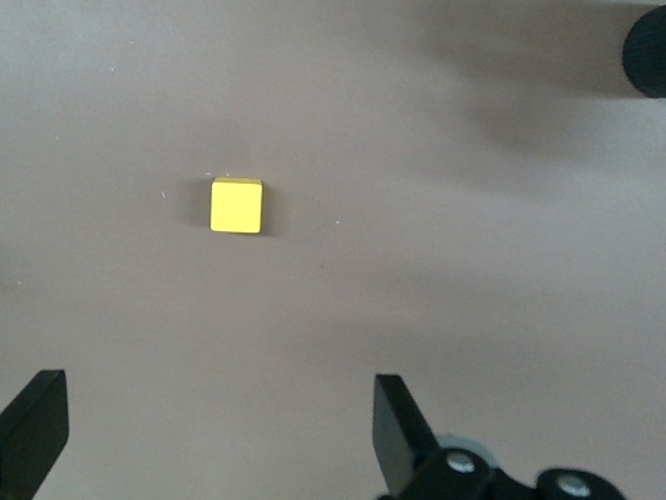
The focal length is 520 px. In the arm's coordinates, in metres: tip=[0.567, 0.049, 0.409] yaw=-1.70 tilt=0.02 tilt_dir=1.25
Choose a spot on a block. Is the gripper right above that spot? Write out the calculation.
Block: pixel (237, 207)
Going straight down, the gripper lands at: (252, 215)
Offset right in the image ≈ -0.015 m
Offset up in the image ≈ 0.008 m
Image right, in the arm's axes = (cos(yaw), sin(yaw)) = (cos(-1.70), sin(-1.70)) = (-0.129, -0.992)
Image up, in the arm's axes = (-sin(yaw), cos(yaw)) = (0.992, -0.129)
Move = offset right * image right + offset up * image up = -0.015 * (-0.129, -0.992) + 0.008 * (0.992, -0.129) = (0.010, 0.014) m
New position = tip + move = (0.567, 0.049) + (0.010, 0.014) = (0.577, 0.063) m
Distance to move = sqrt(0.010^2 + 0.014^2) = 0.017 m
Lined up (within 0.02 m)? 0.017 < 0.02, so yes
